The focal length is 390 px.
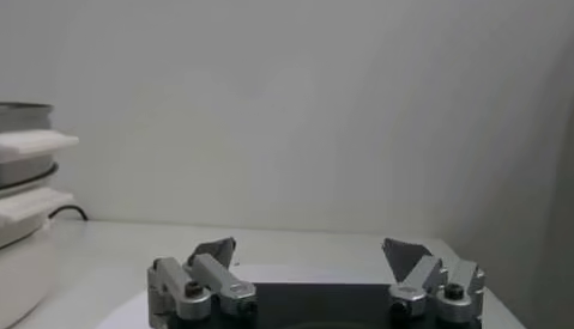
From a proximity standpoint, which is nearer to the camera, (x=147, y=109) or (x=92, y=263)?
(x=92, y=263)

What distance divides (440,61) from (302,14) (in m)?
0.239

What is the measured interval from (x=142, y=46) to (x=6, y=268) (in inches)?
16.53

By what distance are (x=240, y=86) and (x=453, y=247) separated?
1.532 ft

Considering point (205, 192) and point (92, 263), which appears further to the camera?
point (205, 192)

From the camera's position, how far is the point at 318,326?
139 mm

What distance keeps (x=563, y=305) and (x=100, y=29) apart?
37.59 inches

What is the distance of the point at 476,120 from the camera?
65.1 centimetres

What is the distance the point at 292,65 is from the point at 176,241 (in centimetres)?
34.7

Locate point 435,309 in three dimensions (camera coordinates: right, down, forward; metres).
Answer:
(0.058, 0.056, 0.153)

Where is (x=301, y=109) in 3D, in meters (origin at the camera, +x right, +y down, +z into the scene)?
(0.024, -0.094, 0.665)

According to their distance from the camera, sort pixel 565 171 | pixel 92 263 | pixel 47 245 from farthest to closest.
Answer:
pixel 565 171 → pixel 92 263 → pixel 47 245

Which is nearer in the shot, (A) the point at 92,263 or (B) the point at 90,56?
(A) the point at 92,263

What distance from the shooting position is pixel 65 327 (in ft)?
1.349

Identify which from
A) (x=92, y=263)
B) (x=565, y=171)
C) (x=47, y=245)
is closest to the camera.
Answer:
(x=47, y=245)

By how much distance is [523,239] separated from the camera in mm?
684

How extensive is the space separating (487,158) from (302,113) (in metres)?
0.324

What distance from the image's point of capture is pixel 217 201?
703 millimetres

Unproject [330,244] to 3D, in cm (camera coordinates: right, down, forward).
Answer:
(7.0, 13.0, 64.4)

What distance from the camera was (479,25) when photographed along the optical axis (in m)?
0.622

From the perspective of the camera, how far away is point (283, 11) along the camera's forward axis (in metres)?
0.638

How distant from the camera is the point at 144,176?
70.5 cm

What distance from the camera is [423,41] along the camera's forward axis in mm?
632
